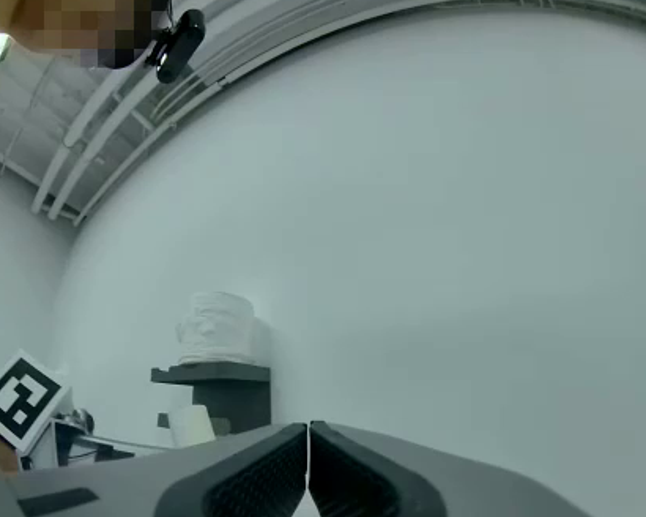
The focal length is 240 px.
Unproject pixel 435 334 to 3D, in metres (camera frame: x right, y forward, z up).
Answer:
(0.132, 0.254, -0.085)

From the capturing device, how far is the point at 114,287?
0.703 m

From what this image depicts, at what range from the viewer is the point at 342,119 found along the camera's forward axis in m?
0.557

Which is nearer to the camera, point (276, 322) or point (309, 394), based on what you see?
point (309, 394)

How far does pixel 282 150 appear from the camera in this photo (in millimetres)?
592

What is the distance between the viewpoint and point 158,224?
734 millimetres

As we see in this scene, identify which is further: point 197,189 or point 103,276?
point 103,276

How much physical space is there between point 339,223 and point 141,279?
0.631m

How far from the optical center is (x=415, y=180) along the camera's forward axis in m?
0.377

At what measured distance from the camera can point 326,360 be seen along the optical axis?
0.288 meters

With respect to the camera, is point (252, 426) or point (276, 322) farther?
point (276, 322)

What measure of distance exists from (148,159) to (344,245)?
67.77 inches

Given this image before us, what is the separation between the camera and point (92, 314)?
0.727 meters

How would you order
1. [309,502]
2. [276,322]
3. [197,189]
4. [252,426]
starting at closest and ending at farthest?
[309,502], [252,426], [276,322], [197,189]

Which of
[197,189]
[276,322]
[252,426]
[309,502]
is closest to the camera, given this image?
[309,502]

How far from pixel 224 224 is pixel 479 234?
0.502 m

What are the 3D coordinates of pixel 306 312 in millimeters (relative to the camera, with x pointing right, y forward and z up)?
(-24, 335, -78)

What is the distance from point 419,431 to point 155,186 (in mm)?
1294

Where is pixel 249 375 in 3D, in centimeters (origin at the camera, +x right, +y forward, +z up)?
(-9.3, 26.6, -14.6)

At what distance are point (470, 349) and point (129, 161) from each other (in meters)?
2.219

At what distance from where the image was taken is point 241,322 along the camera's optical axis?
0.305 metres

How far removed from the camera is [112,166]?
1.615 m

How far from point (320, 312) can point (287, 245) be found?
14.7 cm
